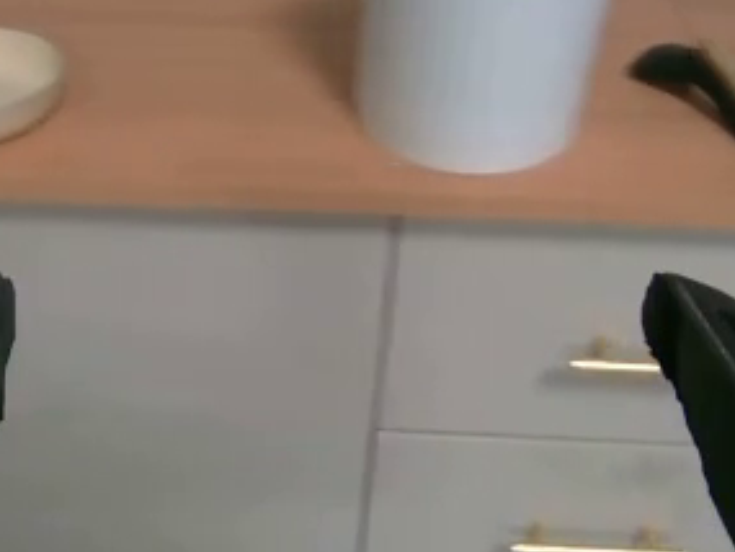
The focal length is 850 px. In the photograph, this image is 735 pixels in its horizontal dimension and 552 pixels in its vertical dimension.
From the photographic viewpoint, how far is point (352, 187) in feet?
1.58

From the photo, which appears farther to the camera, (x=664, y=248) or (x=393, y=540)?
(x=393, y=540)

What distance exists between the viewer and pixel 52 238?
50.8cm

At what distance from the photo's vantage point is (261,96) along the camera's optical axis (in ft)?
1.83

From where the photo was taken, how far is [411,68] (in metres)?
0.47

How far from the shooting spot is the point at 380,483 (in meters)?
0.67

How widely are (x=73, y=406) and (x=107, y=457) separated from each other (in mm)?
63

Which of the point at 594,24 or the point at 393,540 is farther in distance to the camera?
the point at 393,540

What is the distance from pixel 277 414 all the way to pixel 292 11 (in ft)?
1.04

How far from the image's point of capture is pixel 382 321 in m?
0.56

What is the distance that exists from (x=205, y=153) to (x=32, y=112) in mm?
110

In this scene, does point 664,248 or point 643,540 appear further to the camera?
point 643,540

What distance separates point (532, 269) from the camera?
53.4cm

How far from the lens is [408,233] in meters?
0.51

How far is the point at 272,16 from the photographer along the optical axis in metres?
0.67

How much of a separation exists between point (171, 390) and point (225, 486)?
117 millimetres

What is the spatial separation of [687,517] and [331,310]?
0.37 m

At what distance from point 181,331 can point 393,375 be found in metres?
0.15

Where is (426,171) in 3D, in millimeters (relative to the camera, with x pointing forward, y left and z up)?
(499, -33, 60)

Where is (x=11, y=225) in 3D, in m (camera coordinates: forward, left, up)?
(0.502, 0.219, 0.031)

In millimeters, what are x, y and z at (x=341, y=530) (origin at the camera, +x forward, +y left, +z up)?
(713, 23, -216)
